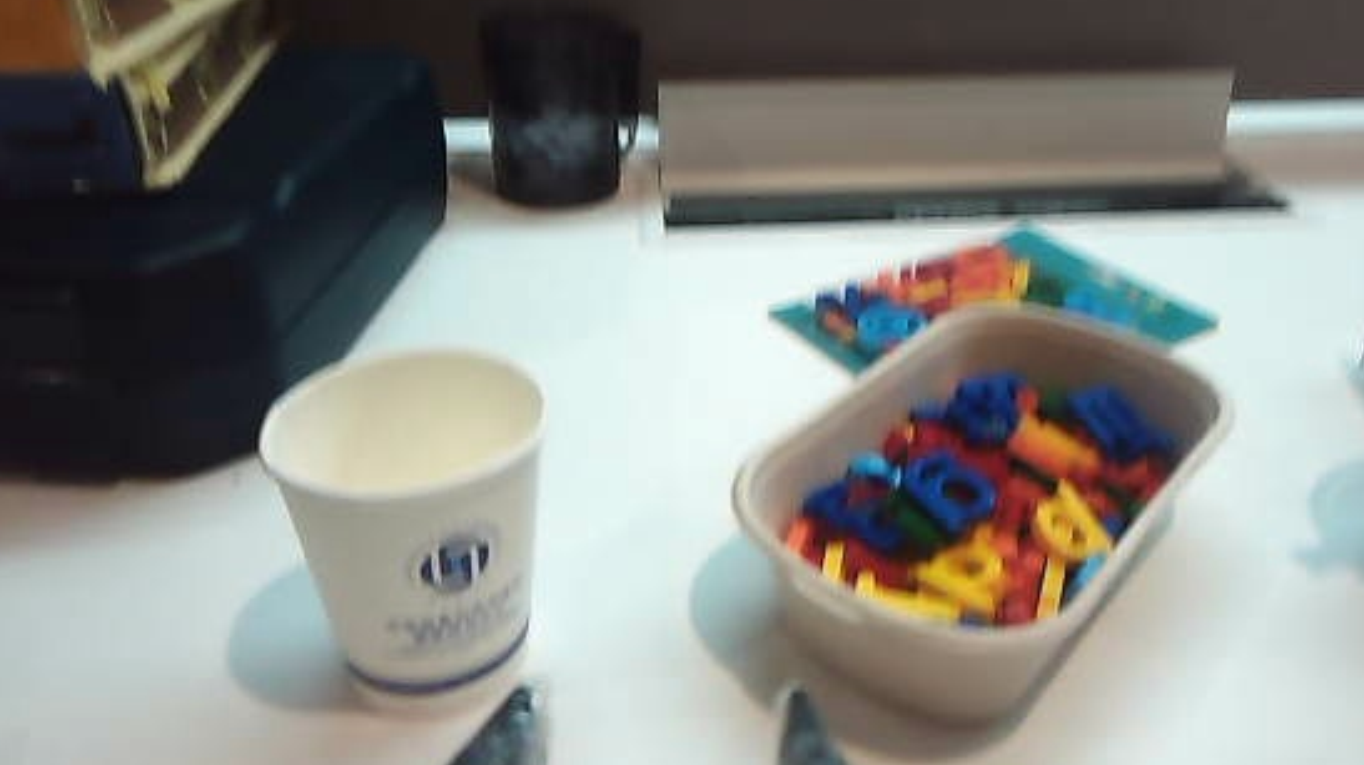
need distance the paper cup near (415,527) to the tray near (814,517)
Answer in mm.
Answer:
132 mm
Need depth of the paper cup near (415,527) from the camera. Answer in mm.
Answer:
288 mm
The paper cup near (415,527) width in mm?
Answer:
62 mm
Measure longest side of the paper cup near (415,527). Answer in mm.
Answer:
97 mm
